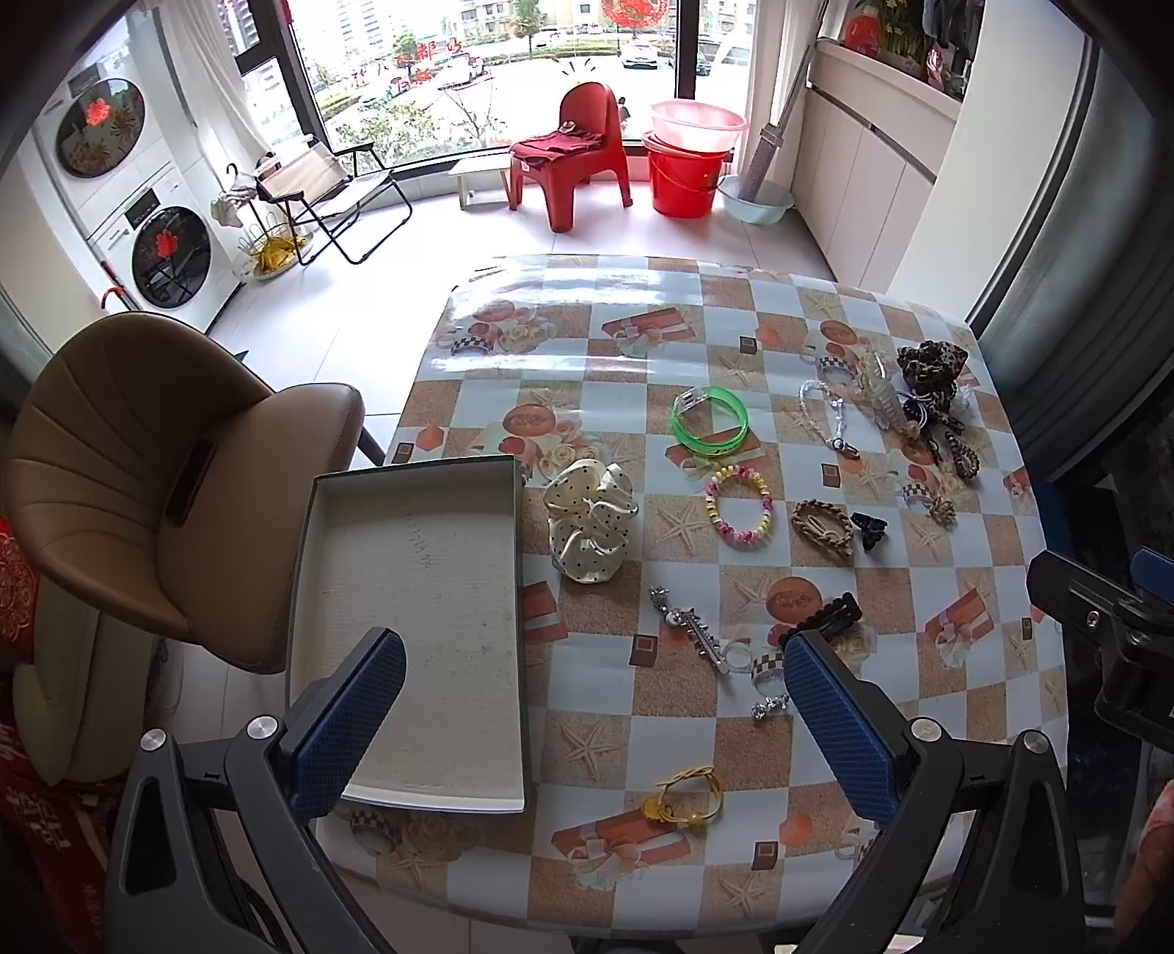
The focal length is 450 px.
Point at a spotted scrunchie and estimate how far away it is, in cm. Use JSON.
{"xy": [591, 516], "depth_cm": 35.6}
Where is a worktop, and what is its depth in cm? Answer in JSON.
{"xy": [660, 308], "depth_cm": 49.7}
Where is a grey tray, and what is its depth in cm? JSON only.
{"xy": [411, 624], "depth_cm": 35.2}
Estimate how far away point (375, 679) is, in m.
0.095
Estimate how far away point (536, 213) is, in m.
1.603
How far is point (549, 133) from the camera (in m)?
1.394
